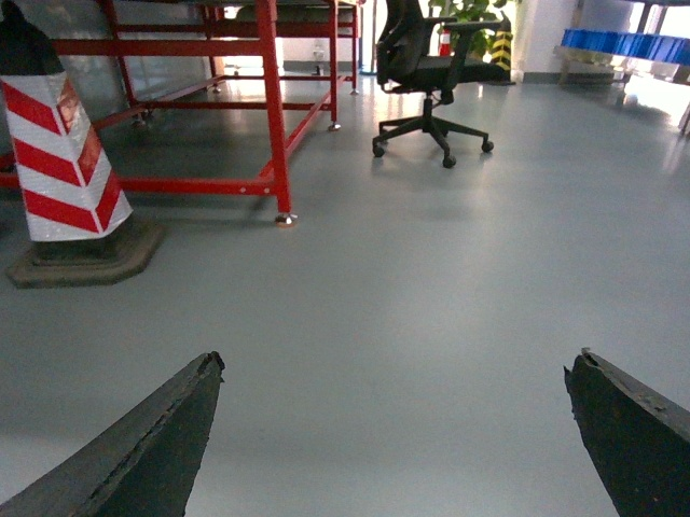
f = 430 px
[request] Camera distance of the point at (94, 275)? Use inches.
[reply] 46.5
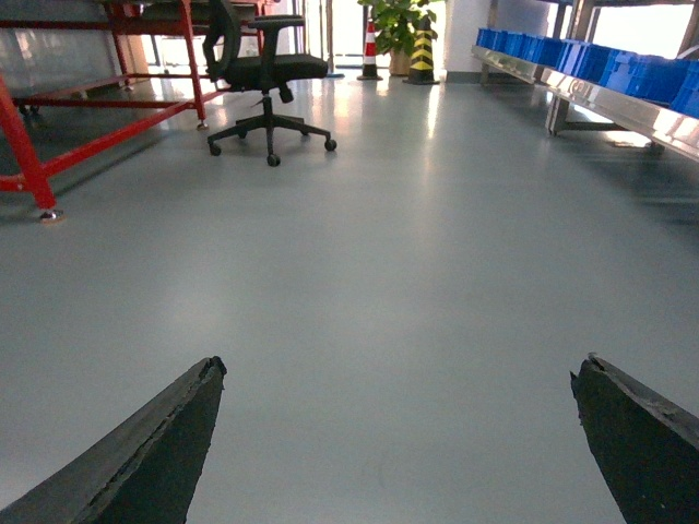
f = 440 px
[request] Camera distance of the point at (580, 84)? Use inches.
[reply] 78.8
